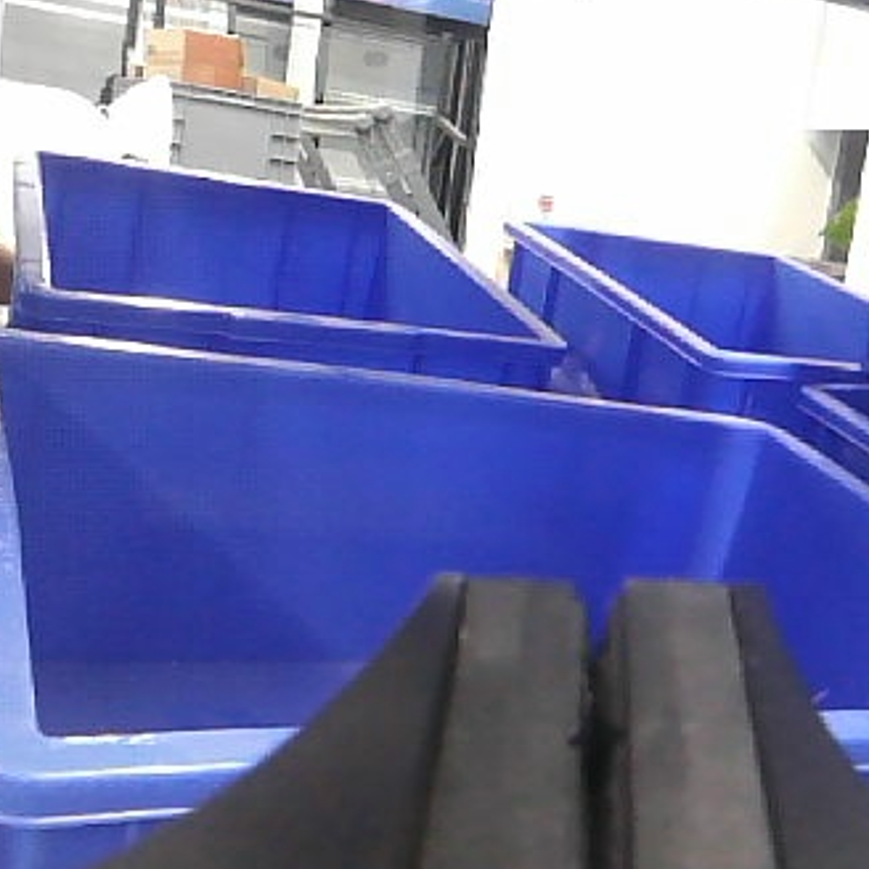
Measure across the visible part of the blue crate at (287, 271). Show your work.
True span: about 35.2 cm
Edge pixels: (20, 239), (506, 298)
Apparent span = sqrt((506 - 20)^2 + (298 - 239)^2) = 490 px
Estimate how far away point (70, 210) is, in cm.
119.1
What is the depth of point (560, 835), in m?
0.085
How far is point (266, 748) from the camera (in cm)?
34.4
